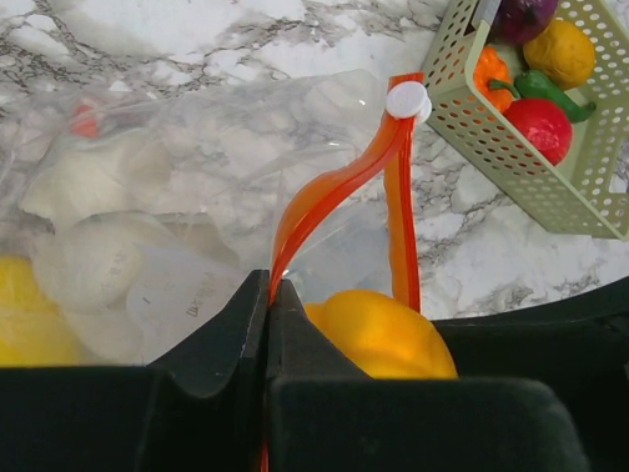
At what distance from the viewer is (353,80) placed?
0.45 meters

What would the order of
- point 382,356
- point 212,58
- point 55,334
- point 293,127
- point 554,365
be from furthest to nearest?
point 293,127 > point 212,58 > point 55,334 > point 554,365 > point 382,356

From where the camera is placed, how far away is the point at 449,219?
1.678ft

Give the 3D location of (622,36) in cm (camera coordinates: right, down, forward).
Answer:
(33.7, -21.8, 54.4)

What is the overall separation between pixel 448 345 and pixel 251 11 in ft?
1.02

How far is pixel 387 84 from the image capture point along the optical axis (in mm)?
466

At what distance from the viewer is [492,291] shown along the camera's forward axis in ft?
1.80

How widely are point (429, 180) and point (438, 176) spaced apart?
0.043ft

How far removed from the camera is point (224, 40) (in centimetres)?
37.7

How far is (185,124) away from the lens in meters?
0.36

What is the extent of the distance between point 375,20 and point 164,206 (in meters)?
0.27

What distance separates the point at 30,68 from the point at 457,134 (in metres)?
0.37

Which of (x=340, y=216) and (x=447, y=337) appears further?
(x=340, y=216)

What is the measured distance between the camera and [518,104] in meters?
0.49

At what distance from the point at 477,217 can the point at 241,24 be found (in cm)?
31.5

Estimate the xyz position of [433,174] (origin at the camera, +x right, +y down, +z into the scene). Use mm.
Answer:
(120, -63, 499)

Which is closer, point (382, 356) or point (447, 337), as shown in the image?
point (382, 356)

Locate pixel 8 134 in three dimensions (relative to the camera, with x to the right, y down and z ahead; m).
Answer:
(-0.194, -0.064, 0.296)

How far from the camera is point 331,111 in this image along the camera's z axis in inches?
16.93

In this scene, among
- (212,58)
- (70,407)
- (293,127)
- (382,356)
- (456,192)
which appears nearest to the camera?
(70,407)

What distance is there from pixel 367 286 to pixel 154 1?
28.2 cm

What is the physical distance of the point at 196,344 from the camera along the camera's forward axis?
3.51 inches
